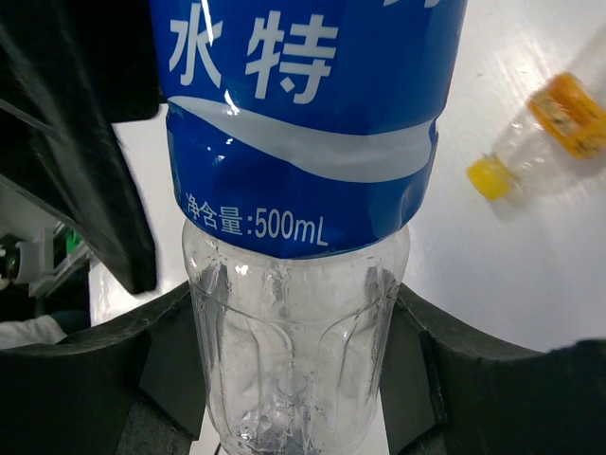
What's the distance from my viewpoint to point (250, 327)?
0.102 meters
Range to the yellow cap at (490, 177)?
0.271 meters
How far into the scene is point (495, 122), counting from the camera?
0.303 meters
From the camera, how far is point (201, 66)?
0.070 meters
